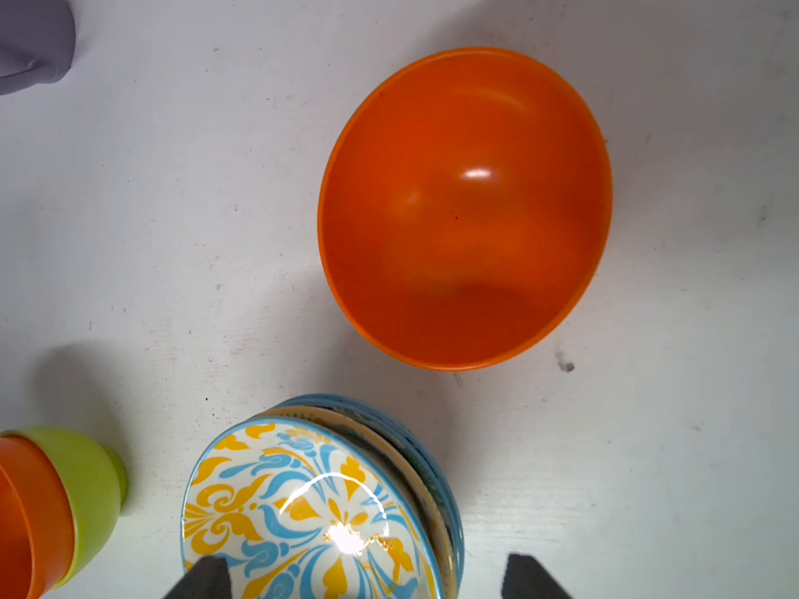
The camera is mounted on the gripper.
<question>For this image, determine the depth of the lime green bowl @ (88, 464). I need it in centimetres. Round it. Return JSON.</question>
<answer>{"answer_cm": 29}</answer>
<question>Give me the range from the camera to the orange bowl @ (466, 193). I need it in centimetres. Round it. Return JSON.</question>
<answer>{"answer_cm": 20}</answer>
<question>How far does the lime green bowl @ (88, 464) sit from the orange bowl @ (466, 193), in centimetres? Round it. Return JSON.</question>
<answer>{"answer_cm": 30}</answer>
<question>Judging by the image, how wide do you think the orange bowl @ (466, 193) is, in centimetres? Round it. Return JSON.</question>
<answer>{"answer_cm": 11}</answer>
